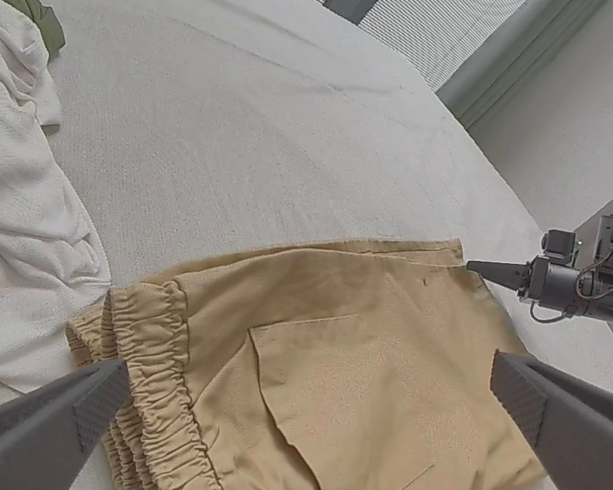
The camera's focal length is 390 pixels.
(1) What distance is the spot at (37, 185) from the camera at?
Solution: 18.2 centimeters
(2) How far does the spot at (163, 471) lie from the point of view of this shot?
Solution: 14.0 centimeters
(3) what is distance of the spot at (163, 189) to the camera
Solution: 27.4 centimeters
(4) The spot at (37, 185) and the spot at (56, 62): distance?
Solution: 15.4 centimeters
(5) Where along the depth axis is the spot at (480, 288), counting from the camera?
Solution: 48.9 centimeters
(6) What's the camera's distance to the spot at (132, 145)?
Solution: 27.5 centimeters
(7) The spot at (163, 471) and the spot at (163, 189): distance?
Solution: 19.3 centimeters
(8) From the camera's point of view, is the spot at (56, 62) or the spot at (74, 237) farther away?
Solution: The spot at (56, 62)
